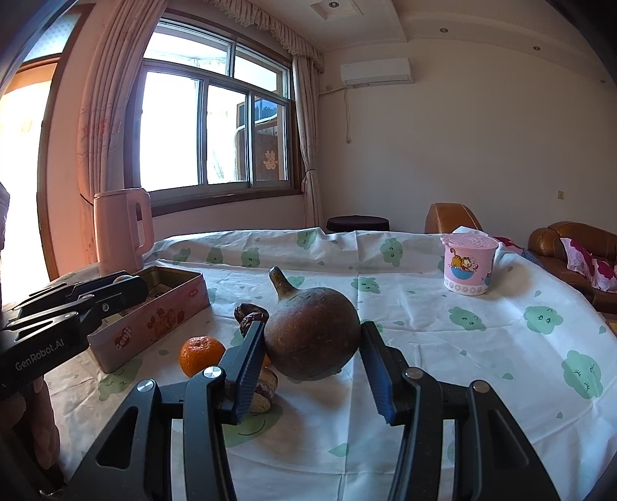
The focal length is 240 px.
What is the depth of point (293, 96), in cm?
207.8
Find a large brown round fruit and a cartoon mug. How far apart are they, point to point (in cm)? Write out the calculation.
Large brown round fruit: pixel (311, 334), depth ≈ 9.4 cm
Cartoon mug: pixel (470, 253), depth ≈ 29.7 cm
Difference across the image ≈ 24.3 cm
Depth difference = 29.7 − 9.4 = 20.3 cm
Distance = √(difference across the image² + depth difference²) = √(24.3² + 20.3²) = 31.7 cm
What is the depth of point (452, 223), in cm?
115.7
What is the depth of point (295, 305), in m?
0.103
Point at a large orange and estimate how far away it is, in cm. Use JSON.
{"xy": [202, 352], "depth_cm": 17.8}
